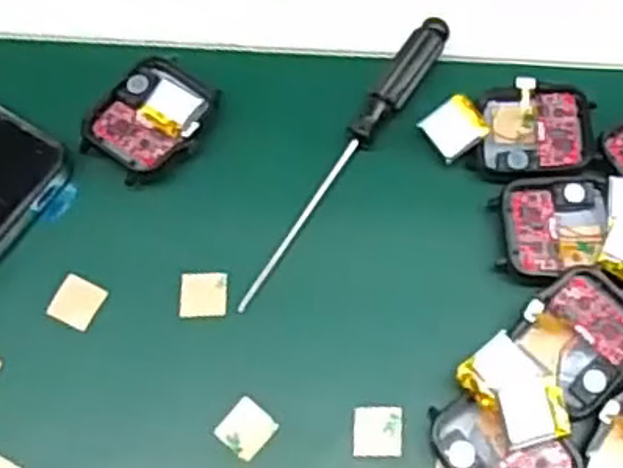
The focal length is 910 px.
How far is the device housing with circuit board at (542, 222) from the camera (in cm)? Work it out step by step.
Opposite edges: (491, 206), (607, 206)
Real size across the line of sight ≈ 4.1 cm
Size in pixels = 607 − 491 = 116 px
Distance = focal length × real size ÷ size in pixels = 910 × 4.1 ÷ 116 = 32.2 cm
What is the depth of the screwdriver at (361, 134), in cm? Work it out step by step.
Opposite edges: (443, 20), (237, 309)
Real size across the line of sight ≈ 13.1 cm
Size in pixels = √((443 − 237)² + (309 − 20)²) = 355 px
Distance = focal length × real size ÷ size in pixels = 910 × 13.1 ÷ 355 = 33.6 cm
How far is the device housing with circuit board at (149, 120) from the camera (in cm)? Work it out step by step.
Opposite edges: (198, 80), (125, 182)
Real size across the line of sight ≈ 4.6 cm
Size in pixels = √((198 − 125)² + (182 − 80)²) = 125 px
Distance = focal length × real size ÷ size in pixels = 910 × 4.6 ÷ 125 = 33.5 cm
